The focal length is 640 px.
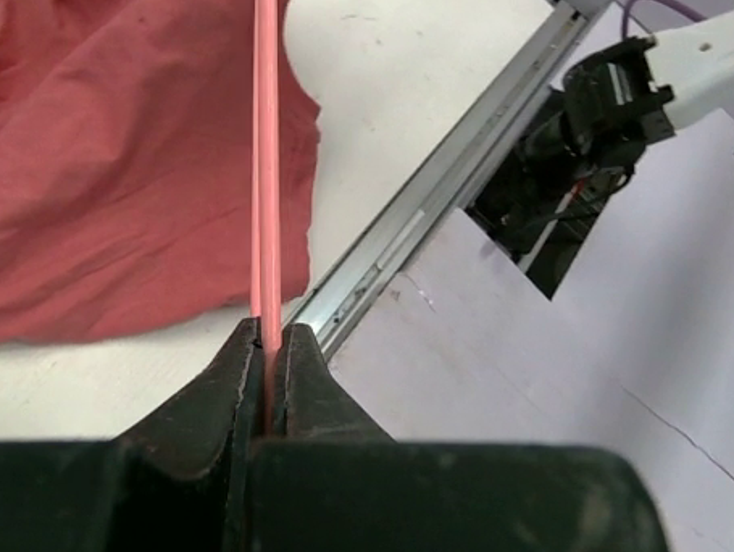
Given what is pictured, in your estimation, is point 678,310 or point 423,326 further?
point 678,310

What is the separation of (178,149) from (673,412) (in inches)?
20.07

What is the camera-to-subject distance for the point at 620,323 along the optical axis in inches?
24.70

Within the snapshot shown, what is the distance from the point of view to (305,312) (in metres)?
0.48

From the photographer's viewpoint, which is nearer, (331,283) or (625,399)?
(331,283)

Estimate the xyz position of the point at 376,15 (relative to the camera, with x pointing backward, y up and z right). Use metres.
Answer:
(-0.606, 0.250, 0.009)

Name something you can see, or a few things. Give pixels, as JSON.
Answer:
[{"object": "hanger", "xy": [266, 113]}]

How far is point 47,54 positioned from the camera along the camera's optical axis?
1.343 feet

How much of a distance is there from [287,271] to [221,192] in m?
0.07

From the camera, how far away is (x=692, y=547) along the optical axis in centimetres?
58.6

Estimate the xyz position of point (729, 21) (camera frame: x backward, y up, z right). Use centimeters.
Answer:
(-46.4, 17.8, 25.3)

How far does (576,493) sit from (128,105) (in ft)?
1.29

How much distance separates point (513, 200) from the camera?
0.60m

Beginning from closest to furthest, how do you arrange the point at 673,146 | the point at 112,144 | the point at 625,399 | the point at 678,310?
the point at 112,144 < the point at 625,399 < the point at 678,310 < the point at 673,146

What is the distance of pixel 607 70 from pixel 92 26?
38.6 cm

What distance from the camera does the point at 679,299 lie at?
0.68 m

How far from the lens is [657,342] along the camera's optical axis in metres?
0.64

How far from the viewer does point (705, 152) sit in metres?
0.77
